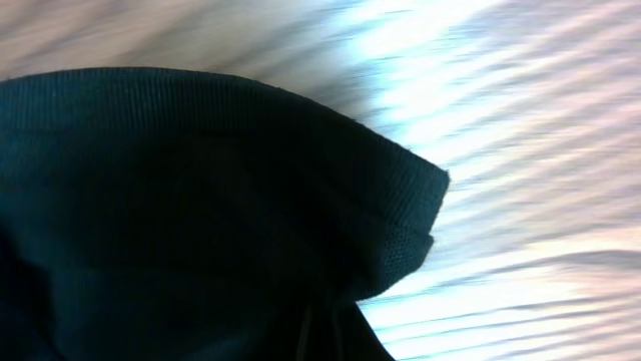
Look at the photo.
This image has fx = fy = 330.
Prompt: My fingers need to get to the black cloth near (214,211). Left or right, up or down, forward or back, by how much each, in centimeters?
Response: 2.8 left, then 2.6 up, then 0.5 forward

